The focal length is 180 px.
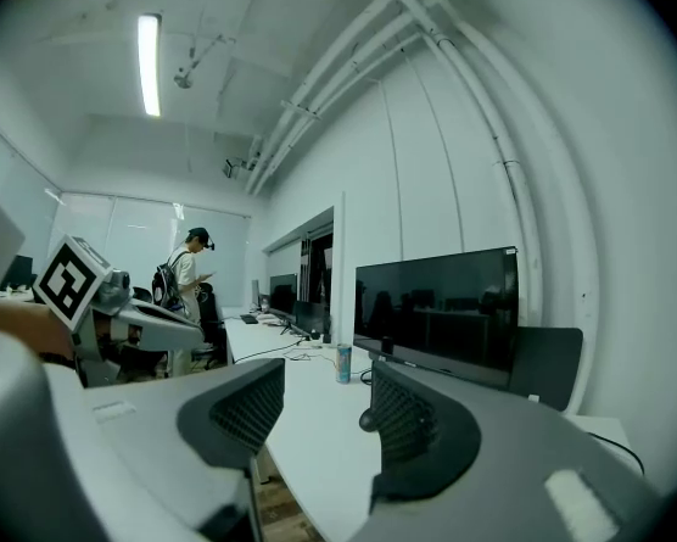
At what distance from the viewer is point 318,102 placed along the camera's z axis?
51.83 inches

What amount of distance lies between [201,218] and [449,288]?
3.282 m

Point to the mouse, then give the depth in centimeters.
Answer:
[365, 420], 38.3 centimeters

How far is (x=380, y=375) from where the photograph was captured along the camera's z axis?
10.1 cm

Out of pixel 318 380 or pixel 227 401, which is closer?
pixel 227 401

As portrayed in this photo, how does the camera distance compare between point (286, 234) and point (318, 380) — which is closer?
point (318, 380)

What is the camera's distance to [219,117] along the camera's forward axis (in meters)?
1.910

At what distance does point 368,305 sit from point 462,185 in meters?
0.654

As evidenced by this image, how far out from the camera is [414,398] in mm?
76

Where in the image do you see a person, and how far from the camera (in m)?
(189, 285), 1.140 m

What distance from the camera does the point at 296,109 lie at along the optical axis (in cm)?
134.0

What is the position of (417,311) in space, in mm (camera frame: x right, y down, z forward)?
(258, 131, 575)

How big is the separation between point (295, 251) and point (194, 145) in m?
2.663

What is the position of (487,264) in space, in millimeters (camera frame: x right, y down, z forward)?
(388, -15, 410)

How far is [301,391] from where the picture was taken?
1.813 ft

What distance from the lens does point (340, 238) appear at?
129.8 cm

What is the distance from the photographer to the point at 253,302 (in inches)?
101.90

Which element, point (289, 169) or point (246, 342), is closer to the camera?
point (246, 342)

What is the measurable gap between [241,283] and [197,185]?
1.803m
